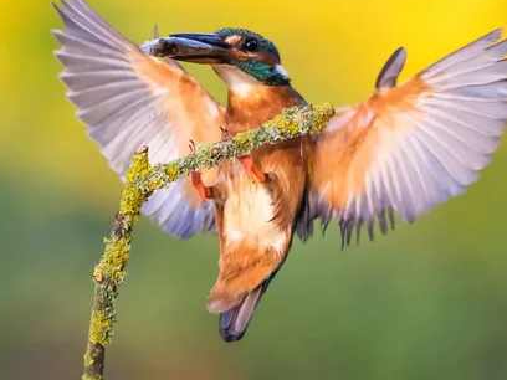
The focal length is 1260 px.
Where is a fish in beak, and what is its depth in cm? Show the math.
Position in the image: (191, 49)
Edges: (142, 45), (235, 54)
Span in the image = √((235 - 142)² + (54 - 45)²) = 93 px
True span ≈ 4.4 cm
Depth = focal length · true span / span in the image = 1260 · 4.4 / 93 = 59.6 cm
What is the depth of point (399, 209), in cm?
65.6
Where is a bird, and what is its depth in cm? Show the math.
Position in the image: (291, 173)
Edges: (78, 117), (488, 158)
Span in the image = √((488 - 78)² + (158 - 117)²) = 412 px
True span ≈ 20.9 cm
Depth = focal length · true span / span in the image = 1260 · 20.9 / 412 = 63.9 cm
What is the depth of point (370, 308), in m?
0.853
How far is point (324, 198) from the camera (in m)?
0.660
